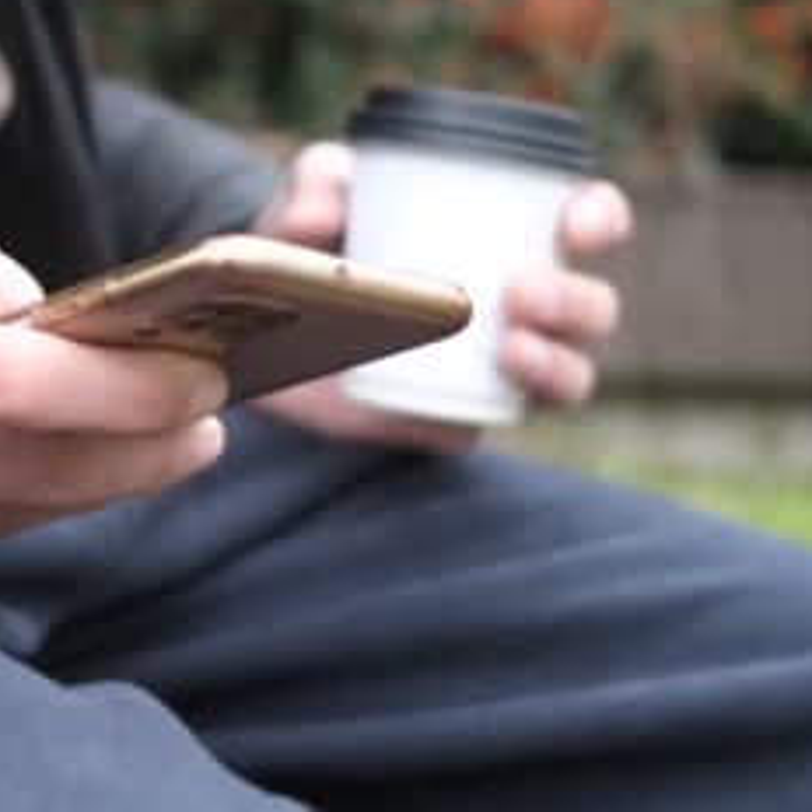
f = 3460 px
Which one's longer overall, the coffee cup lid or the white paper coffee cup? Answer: the white paper coffee cup
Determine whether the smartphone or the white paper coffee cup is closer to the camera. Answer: the smartphone
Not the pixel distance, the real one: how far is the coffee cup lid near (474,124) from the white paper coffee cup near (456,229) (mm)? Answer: 36 millimeters
